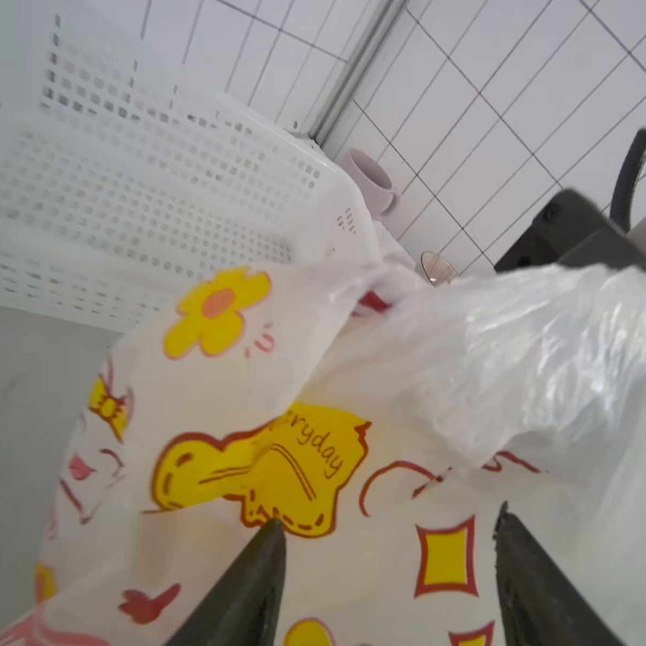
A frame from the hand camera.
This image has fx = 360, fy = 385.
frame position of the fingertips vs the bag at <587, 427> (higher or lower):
lower
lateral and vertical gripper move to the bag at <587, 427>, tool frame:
right: 6 cm, up: 2 cm
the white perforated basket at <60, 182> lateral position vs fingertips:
left: 28 cm
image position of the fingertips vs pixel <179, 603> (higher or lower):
higher
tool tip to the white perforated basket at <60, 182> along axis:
27 cm
